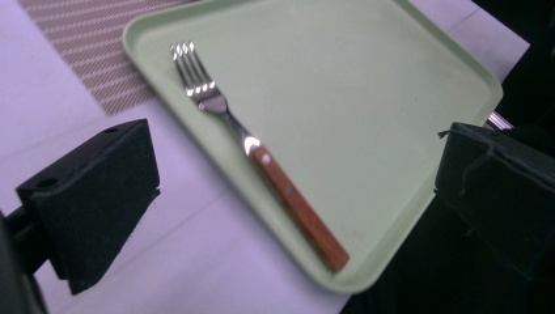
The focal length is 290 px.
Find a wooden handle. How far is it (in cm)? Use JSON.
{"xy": [330, 250], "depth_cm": 18.7}
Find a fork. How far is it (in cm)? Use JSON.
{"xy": [203, 92], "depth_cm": 22.5}
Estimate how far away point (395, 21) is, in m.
0.382
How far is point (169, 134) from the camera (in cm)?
20.4
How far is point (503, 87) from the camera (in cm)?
40.2
